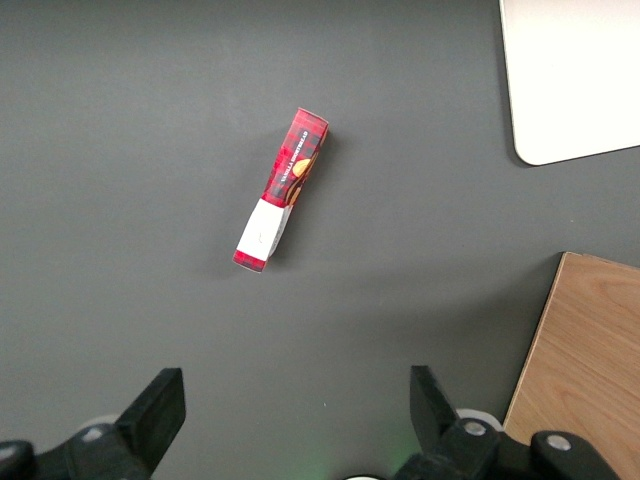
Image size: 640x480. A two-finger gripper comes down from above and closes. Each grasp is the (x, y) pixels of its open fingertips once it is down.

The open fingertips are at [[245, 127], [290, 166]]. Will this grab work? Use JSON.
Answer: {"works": false, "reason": "finger_hits_object"}

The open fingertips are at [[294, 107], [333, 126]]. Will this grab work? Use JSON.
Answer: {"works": false, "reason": "off_balance"}

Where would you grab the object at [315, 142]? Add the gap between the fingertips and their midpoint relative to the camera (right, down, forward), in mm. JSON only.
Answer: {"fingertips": [[260, 182], [298, 200]], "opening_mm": 55, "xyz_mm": [-57, -70, 513]}

